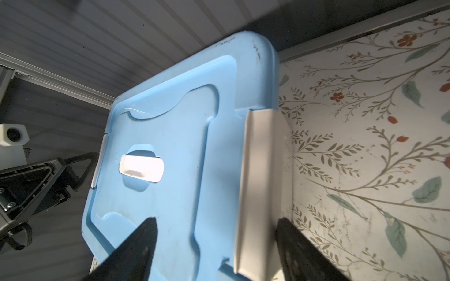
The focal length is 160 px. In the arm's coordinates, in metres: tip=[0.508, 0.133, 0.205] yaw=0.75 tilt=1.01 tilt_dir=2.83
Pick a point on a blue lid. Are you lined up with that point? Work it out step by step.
Blue lid: at (177, 119)
Where the gripper would land if lowered vertically: (227, 224)
Offset right in the image ≈ -0.056 m
Offset up in the image ≈ 0.089 m
Image right, in the arm's axes = (cos(yaw), sin(yaw)) = (cos(0.75), sin(0.75)) = (0.732, 0.682)
Image up, in the arm's axes = (-sin(yaw), cos(yaw)) = (-0.682, 0.732)
Move = offset right × image right + offset up × image up = -0.056 × (0.732, 0.682) + 0.089 × (-0.682, 0.732) = (-0.102, 0.027) m
Goal = tip + move = (0.508, 0.133) + (-0.102, 0.027) = (0.406, 0.160) m
Distance to move = √((-0.102)² + 0.027²) = 0.106 m
Lined up (within 0.02 m)? 0.106 ≥ 0.02, so no
